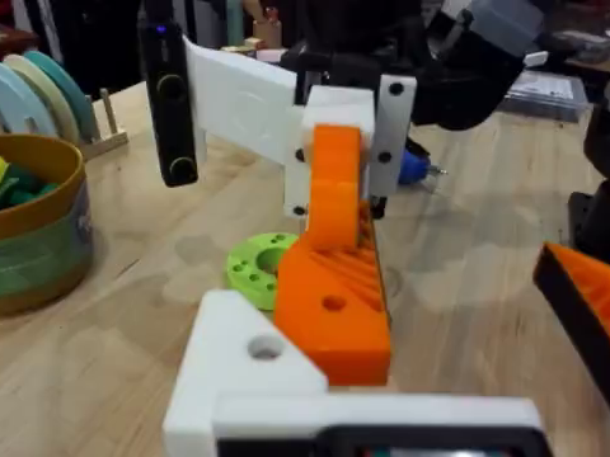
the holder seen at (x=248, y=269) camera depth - 40 cm.
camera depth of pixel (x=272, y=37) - 99 cm.
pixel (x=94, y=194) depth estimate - 53 cm.
